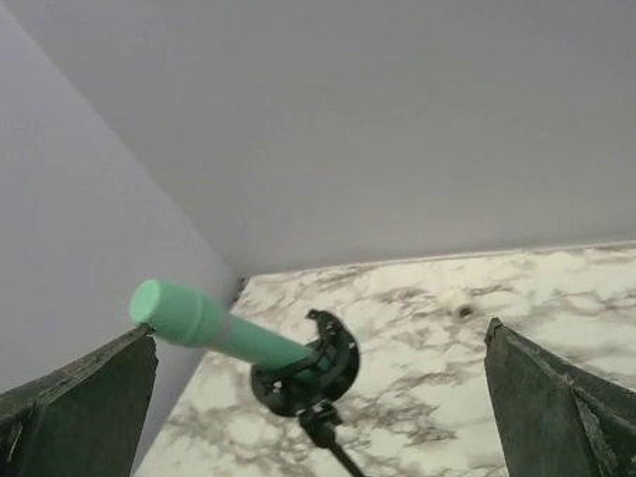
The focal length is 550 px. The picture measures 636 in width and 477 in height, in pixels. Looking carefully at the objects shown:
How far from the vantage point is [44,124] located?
0.935m

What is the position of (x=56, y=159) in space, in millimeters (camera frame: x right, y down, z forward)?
(-435, -131, 943)

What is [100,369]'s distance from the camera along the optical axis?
0.383ft

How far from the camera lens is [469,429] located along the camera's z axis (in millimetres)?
683

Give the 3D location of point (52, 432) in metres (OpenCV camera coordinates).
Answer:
(-0.047, 0.034, 0.097)

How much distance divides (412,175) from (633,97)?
0.319 m

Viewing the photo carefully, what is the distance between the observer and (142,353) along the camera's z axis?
0.466ft

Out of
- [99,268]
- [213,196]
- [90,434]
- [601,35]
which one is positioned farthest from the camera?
[213,196]

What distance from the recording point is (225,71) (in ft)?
2.774

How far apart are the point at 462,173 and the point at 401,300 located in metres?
0.235

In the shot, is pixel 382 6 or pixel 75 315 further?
pixel 75 315

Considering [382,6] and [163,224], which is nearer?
[382,6]

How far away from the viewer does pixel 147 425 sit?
3.266ft

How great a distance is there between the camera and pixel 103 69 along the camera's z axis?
0.939 metres

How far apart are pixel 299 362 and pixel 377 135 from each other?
17.43 inches

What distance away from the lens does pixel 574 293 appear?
75.7 cm

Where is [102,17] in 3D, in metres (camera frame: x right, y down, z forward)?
(-0.326, -0.334, 0.862)

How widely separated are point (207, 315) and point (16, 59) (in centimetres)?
72.1

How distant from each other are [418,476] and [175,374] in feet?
1.833

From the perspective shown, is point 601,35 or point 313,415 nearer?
point 313,415

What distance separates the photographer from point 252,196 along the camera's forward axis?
103.5 centimetres

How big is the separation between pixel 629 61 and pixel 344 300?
0.576 m

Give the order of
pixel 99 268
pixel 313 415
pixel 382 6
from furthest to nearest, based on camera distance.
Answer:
pixel 99 268, pixel 382 6, pixel 313 415
